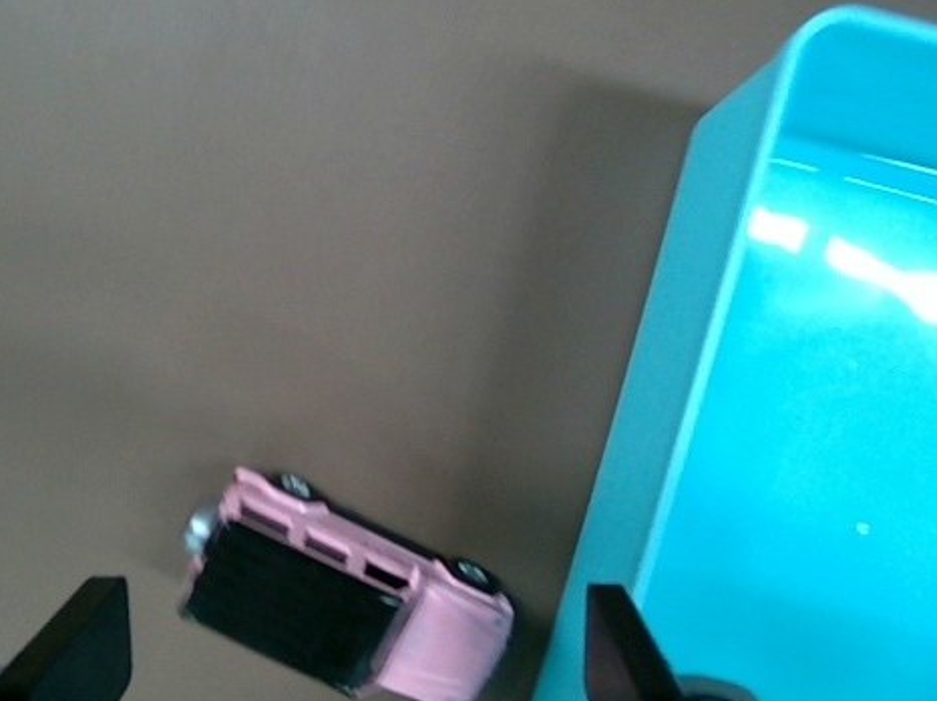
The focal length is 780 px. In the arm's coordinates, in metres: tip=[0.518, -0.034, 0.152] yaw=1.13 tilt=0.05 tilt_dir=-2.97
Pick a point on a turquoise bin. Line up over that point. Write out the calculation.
Turquoise bin: pixel (823, 503)
Spot straight below the gripper: (395, 432)
Gap right in the image ≈ 0.175 m
Gap up in the image ≈ -0.030 m
Image right, in the arm's axes = (cos(yaw), sin(yaw)) = (cos(1.13), sin(1.13)) = (0.427, 0.904)
Image up, in the arm's axes = (-sin(yaw), cos(yaw)) = (-0.904, 0.427)
Move = gap right × image right + gap up × image up = 0.175 × (0.427, 0.904) + (-0.030) × (-0.904, 0.427) = (0.102, 0.145) m
Target = tip + move = (0.518, -0.034) + (0.102, 0.145) = (0.620, 0.111) m
Length of the move = √(0.102² + 0.145²) = 0.177 m
Lined up already (within 0.02 m)? 0.177 ≥ 0.02, so no
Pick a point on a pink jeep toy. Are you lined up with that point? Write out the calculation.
Pink jeep toy: pixel (314, 585)
Spot straight below the gripper: (395, 432)
Gap right in the image ≈ -0.028 m
Gap up in the image ≈ -0.048 m
Image right, in the arm's axes = (cos(yaw), sin(yaw)) = (cos(1.13), sin(1.13)) = (0.427, 0.904)
Image up, in the arm's axes = (-sin(yaw), cos(yaw)) = (-0.904, 0.427)
Move = gap right × image right + gap up × image up = -0.028 × (0.427, 0.904) + (-0.048) × (-0.904, 0.427) = (0.031, -0.046) m
Target = tip + move = (0.518, -0.034) + (0.031, -0.046) = (0.549, -0.080) m
Length of the move = √(0.031² + (-0.046)²) = 0.055 m
Lined up (within 0.02 m)? 0.055 ≥ 0.02, so no
